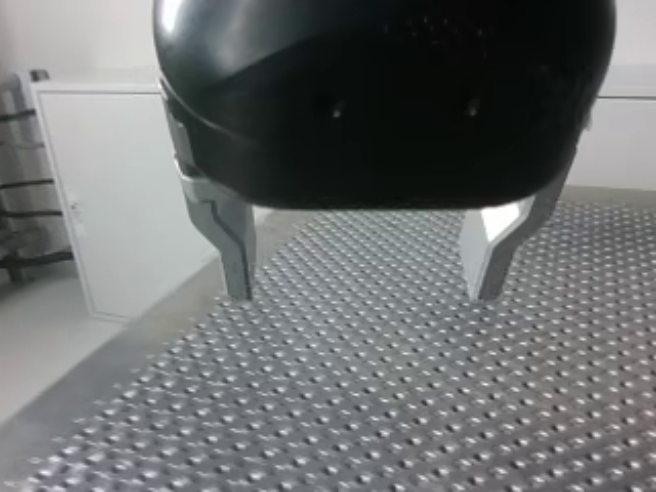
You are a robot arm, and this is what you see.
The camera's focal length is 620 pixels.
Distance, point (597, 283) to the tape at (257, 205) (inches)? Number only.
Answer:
Not in frame
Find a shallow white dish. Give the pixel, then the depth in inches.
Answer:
Not found
